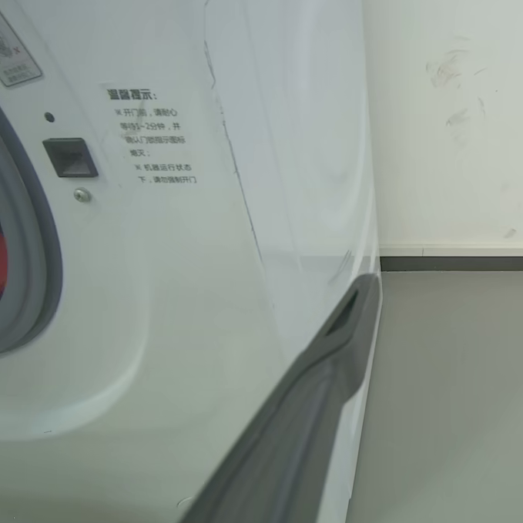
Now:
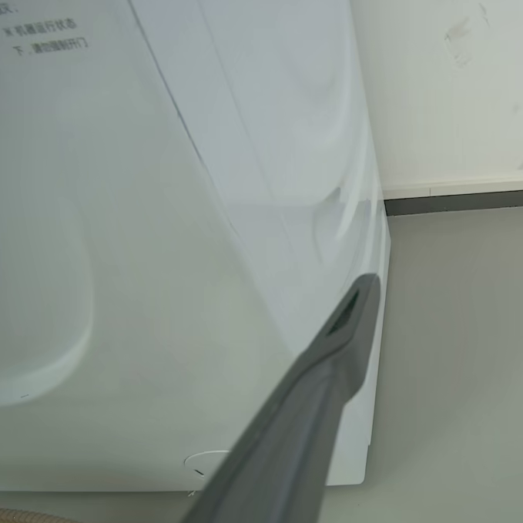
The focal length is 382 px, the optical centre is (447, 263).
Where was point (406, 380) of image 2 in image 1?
[389, 432]
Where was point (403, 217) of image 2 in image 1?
[396, 273]
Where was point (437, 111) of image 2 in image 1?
[435, 182]
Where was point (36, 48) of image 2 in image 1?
[160, 177]
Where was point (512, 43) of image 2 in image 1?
[505, 132]
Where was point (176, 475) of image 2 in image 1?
[168, 514]
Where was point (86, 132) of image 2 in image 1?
[182, 234]
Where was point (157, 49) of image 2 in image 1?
[249, 185]
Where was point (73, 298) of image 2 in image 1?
[122, 347]
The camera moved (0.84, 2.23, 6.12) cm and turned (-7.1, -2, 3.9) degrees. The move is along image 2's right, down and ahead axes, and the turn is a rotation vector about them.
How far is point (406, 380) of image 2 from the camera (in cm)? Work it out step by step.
Same point in image 1: (389, 432)
Lens distortion: small
Corrected for the turn = (389, 432) rotated by (7.1, 2, -3.9) degrees = (414, 380)
Shift in x = 414 − 406 = 8 px, too small to triangulate
Depth by eye ≈ 56.8 cm
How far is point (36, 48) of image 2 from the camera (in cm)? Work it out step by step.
Same point in image 1: (160, 177)
Lens distortion: too large to triangulate
Depth by eye ≈ 13.4 cm
